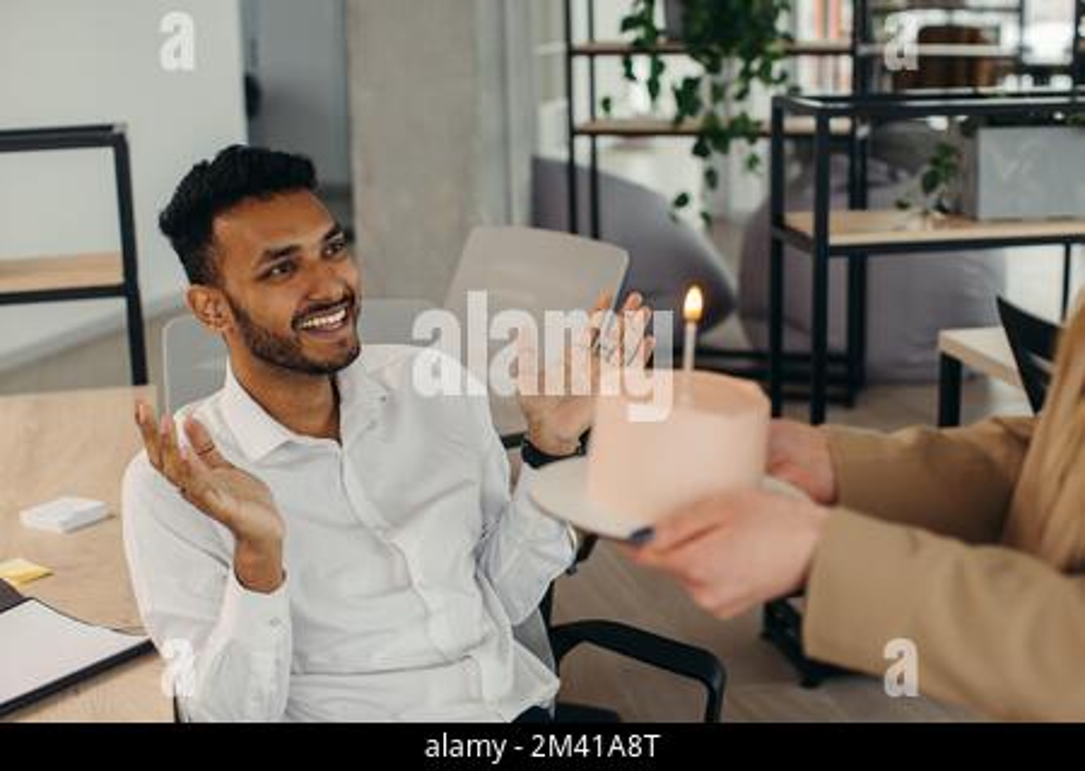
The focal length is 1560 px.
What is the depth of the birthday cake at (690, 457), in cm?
91.3
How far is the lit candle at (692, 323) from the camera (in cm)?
105.7
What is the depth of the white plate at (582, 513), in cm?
95.5
